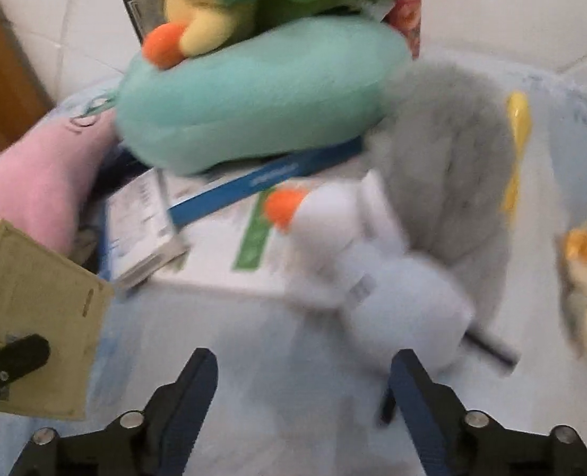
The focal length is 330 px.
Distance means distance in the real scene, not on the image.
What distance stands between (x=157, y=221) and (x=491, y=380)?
258 mm

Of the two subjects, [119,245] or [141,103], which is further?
[119,245]

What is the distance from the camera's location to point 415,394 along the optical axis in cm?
8.4

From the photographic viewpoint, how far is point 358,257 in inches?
5.76

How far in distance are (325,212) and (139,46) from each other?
2.003 feet

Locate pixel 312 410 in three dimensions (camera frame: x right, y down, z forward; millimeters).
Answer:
(11, 100, 170)

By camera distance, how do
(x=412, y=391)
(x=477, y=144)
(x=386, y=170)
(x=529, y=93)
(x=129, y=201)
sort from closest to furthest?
(x=412, y=391)
(x=477, y=144)
(x=386, y=170)
(x=129, y=201)
(x=529, y=93)

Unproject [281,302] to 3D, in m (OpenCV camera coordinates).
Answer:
(-0.008, 0.042, 0.210)

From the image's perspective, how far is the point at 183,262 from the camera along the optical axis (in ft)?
0.758

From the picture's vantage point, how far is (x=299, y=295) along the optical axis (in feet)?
0.650

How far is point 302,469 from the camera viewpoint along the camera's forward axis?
0.150m

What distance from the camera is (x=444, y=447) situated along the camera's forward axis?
0.061 meters

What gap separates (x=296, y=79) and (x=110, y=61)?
0.628 metres

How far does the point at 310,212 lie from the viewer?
161 millimetres

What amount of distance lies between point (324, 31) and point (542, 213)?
0.732ft

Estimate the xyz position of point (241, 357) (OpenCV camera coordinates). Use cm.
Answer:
(-3.4, 7.6, 19.7)

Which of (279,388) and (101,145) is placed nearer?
(279,388)

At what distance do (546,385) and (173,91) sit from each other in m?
0.297

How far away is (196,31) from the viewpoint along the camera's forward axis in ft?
0.523

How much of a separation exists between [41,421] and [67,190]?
205 millimetres

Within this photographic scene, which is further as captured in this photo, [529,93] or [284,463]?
[529,93]

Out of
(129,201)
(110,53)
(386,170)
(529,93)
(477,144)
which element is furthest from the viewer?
(110,53)

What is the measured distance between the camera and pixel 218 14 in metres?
0.158
